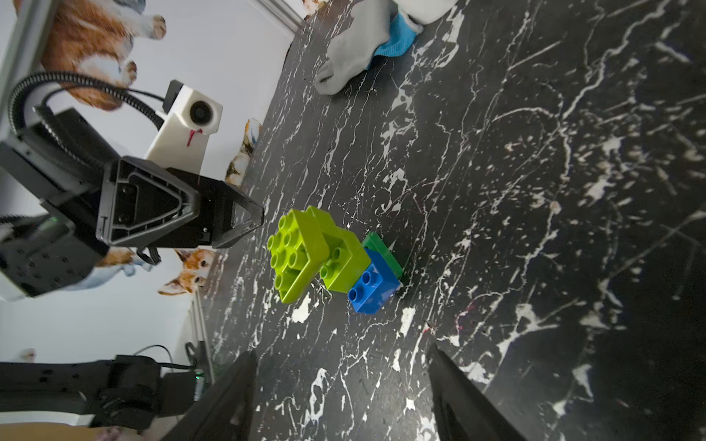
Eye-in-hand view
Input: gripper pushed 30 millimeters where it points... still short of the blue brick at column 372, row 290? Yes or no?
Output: Yes
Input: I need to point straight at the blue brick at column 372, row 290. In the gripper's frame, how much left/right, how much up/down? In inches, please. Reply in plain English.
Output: The alignment correction needed for the blue brick at column 372, row 290 in gripper coordinates is 0.7 inches to the right and 0.9 inches down.
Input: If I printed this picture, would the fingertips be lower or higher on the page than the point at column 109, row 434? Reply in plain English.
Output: In the picture, the fingertips appear higher than the point at column 109, row 434.
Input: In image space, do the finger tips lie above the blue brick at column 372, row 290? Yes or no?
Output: No.
